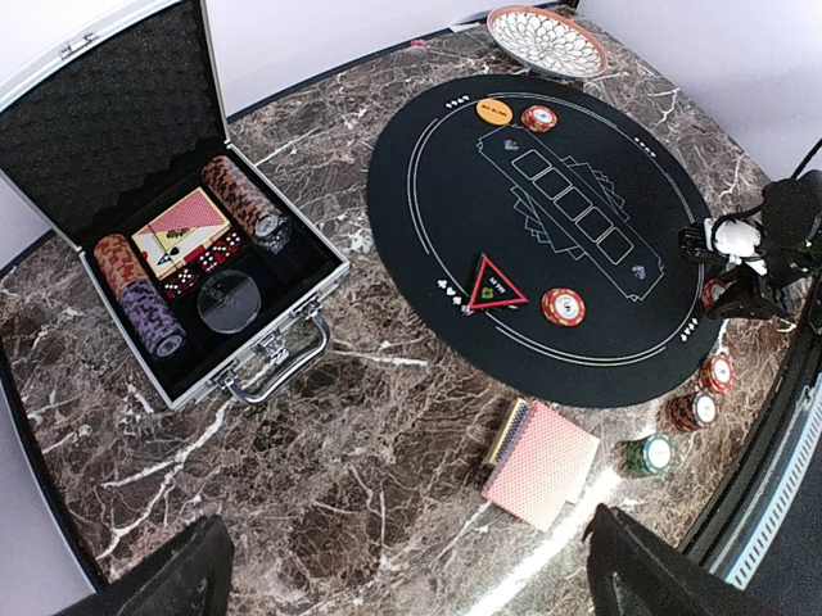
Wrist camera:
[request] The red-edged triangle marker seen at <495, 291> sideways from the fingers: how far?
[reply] 8.8 cm to the right
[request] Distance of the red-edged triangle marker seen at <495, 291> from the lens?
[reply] 42.1 cm
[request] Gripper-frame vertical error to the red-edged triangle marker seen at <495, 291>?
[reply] 6.8 cm down
